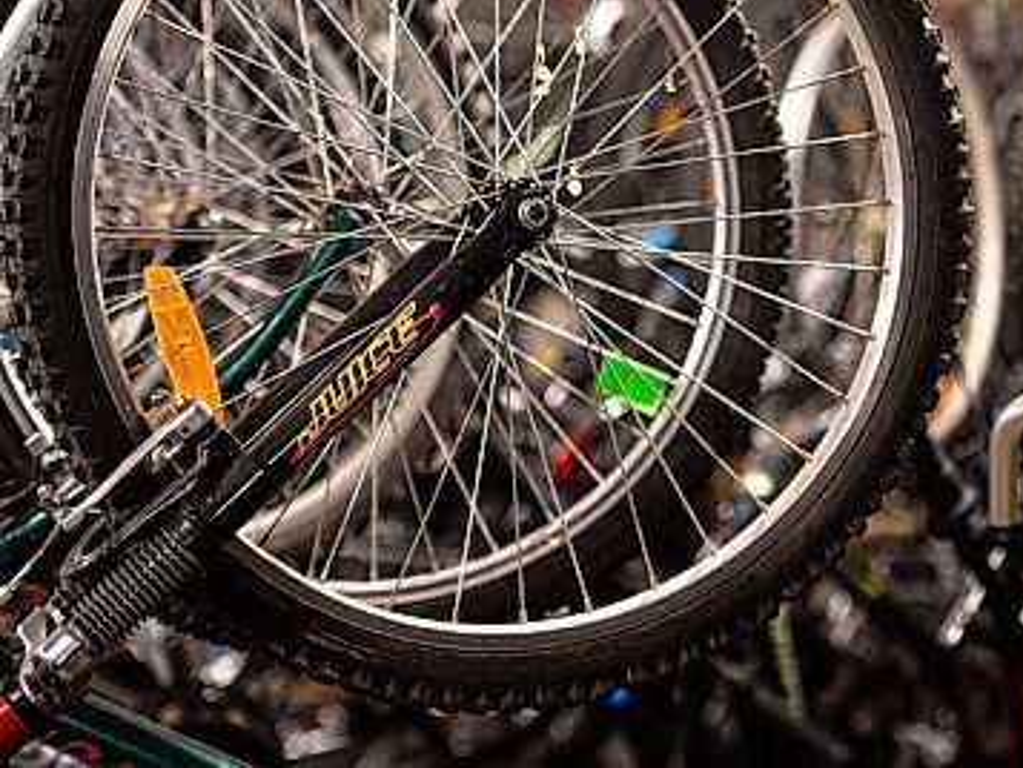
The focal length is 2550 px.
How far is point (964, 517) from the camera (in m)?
2.178
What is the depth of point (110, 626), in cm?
148.4
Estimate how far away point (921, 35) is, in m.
1.609
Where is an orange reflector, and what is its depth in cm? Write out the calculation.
Pixel: (181, 339)
Edges: (153, 267), (222, 422)
Size in pixels = √((222 − 153)² + (422 − 267)²) = 170 px
Physical size ≈ 10.2 cm
Depth = focal length × physical size / size in pixels = 2550 × 10.2 / 170 = 153.0 cm
